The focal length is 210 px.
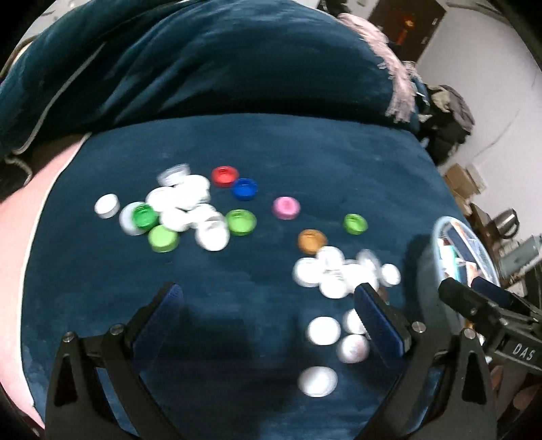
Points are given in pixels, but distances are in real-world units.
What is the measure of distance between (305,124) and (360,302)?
0.434 m

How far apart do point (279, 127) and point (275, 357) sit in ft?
1.313

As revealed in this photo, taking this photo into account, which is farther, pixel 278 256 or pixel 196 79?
pixel 196 79

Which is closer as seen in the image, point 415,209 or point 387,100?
point 415,209

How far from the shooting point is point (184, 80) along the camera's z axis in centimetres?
29.0

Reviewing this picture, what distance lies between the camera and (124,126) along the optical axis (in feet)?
1.021

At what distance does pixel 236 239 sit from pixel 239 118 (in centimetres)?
28.4

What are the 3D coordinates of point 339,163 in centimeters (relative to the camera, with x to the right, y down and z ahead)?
(13.3, -11.9, 37.5)

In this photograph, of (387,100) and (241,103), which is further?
(387,100)

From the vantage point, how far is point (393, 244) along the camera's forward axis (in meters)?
0.289

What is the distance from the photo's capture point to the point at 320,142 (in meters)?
0.402

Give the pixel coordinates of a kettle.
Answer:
[506, 222]

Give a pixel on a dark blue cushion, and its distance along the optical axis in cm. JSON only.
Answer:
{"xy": [271, 149], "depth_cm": 34.7}

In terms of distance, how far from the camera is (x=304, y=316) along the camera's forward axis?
0.198 m

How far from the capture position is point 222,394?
13.7 centimetres

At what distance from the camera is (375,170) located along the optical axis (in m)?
0.405

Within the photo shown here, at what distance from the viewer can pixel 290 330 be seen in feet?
0.615

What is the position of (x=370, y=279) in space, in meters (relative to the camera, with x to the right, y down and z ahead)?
(0.123, 0.066, 0.229)

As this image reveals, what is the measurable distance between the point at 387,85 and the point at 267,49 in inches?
15.09
